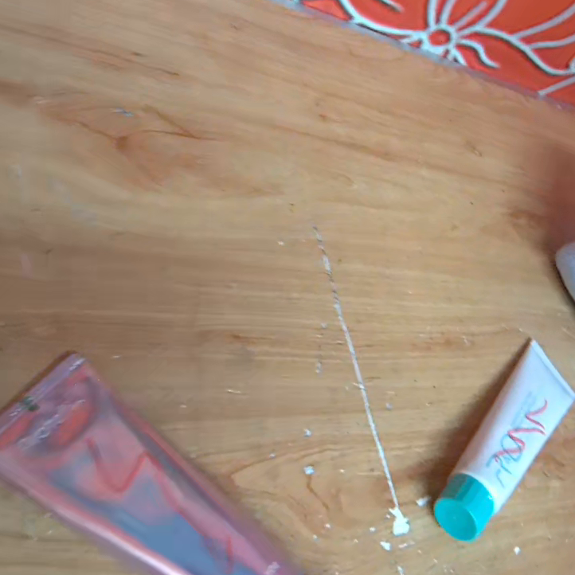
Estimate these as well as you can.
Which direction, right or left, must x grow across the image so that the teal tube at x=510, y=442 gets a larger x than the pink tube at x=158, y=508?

right

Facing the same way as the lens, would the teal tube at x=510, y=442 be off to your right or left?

right

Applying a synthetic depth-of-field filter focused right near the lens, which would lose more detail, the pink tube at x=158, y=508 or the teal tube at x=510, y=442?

the teal tube

